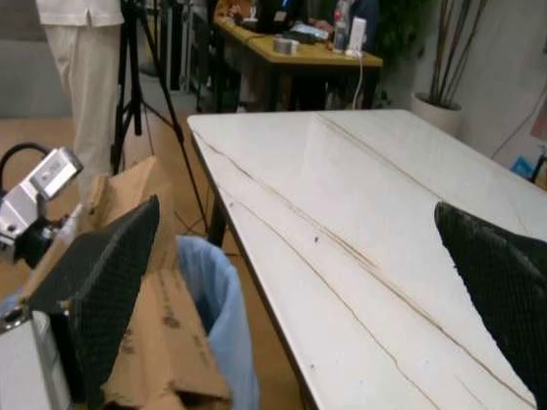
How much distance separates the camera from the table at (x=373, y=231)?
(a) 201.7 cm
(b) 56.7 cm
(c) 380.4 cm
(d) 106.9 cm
b

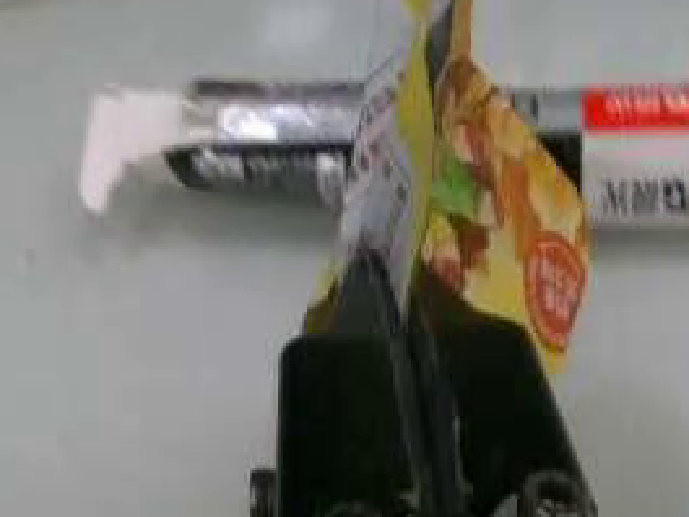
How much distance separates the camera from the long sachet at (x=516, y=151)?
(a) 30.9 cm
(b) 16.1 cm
b

